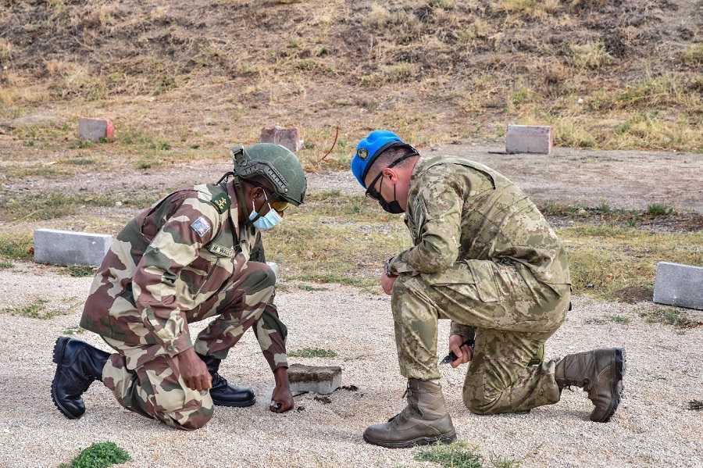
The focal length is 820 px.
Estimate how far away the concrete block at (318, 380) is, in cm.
443.2
